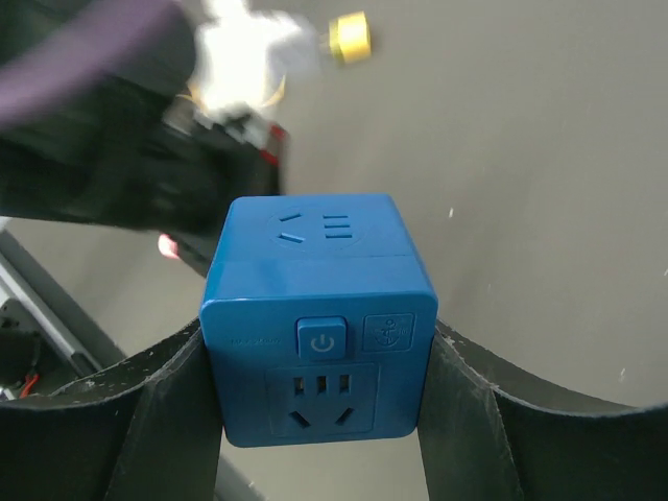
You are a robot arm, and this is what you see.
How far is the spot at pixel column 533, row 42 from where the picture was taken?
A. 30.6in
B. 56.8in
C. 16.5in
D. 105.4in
C
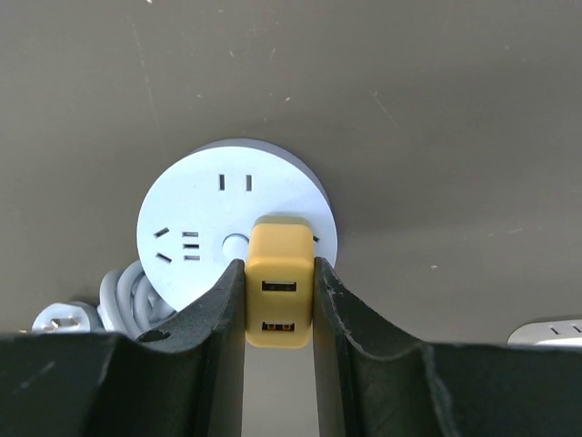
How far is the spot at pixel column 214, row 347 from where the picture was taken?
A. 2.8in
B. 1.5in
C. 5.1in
A
